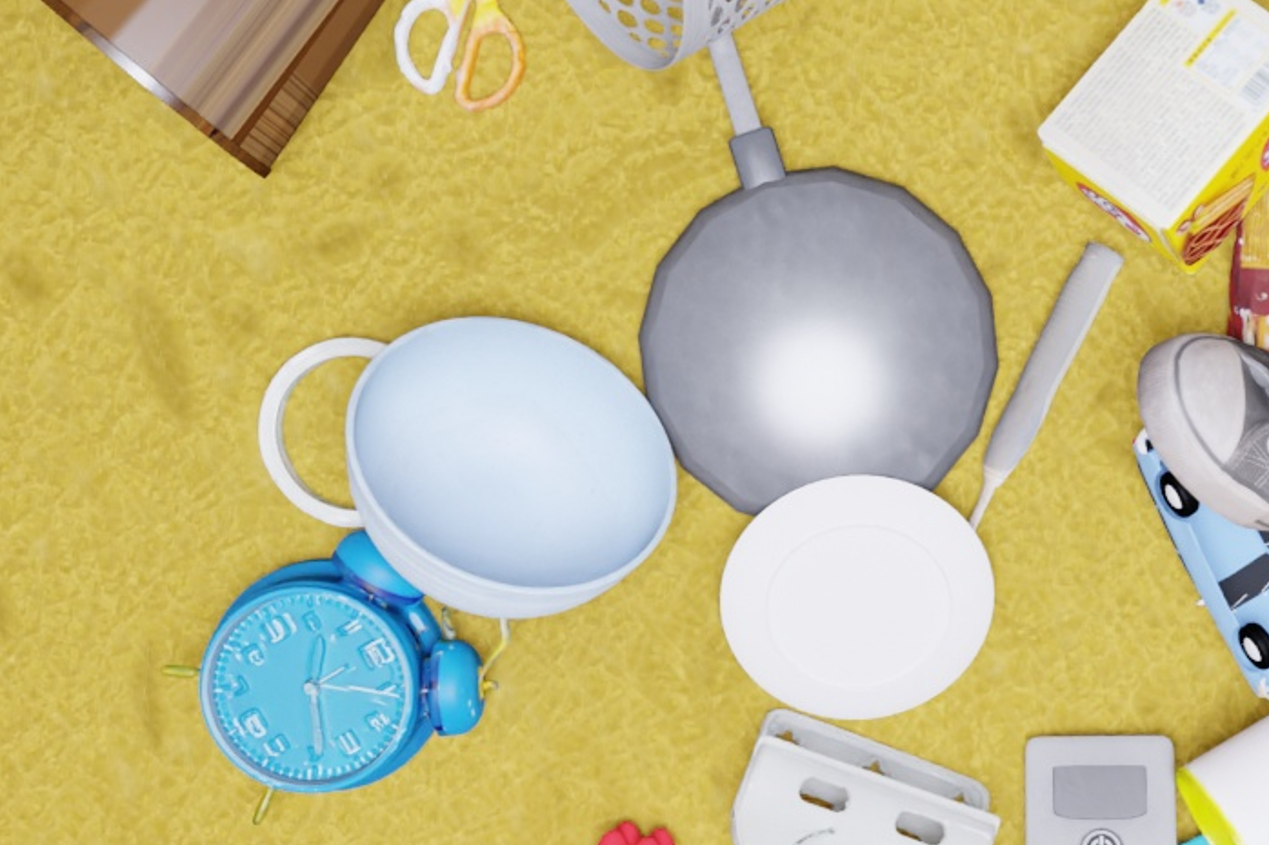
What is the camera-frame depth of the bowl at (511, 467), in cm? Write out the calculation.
Edge pixels: (349, 467), (675, 467)
Real size across the line of sight: about 15.3 cm
Apparent size = 675 - 349 = 326 px
Focal length: about 1670 px
Depth = focal length * real size / apparent size = 1670 * 15.3 / 326 = 78.4 cm
